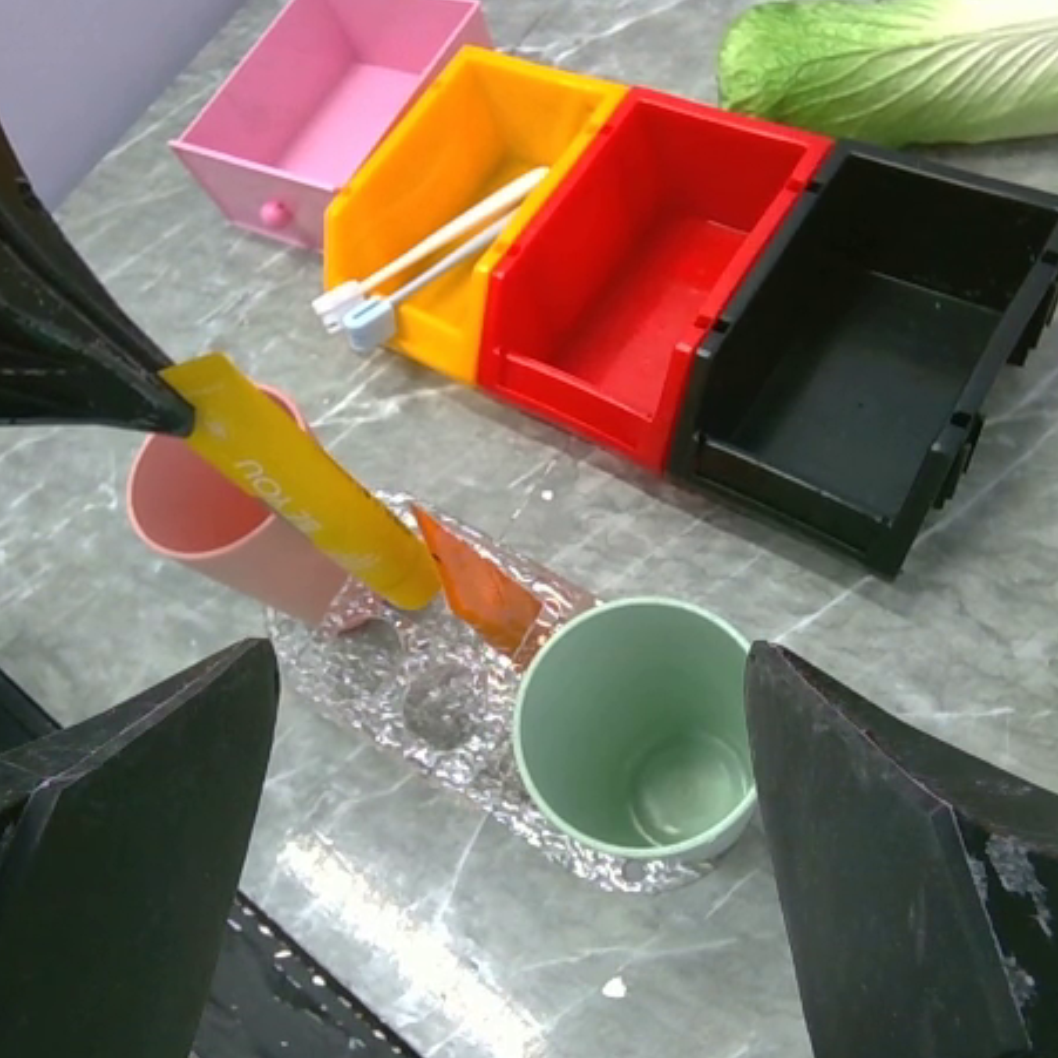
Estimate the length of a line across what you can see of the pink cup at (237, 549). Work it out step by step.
Actual size ≈ 11.4 cm
Endpoints: (131, 467), (322, 616)
Apparent size = sqrt((322 - 131)^2 + (616 - 467)^2) = 242 px
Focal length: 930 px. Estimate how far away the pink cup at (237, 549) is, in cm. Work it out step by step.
Depth = focal length * actual size / apparent size = 930 * 11.4 / 242 = 43.8 cm
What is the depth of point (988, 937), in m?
0.067
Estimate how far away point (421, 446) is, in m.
0.538
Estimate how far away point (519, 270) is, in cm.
47.8
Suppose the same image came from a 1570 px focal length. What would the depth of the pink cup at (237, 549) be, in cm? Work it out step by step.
Depth = focal length * actual size / apparent size = 1570 * 11.4 / 242 = 74.0 cm
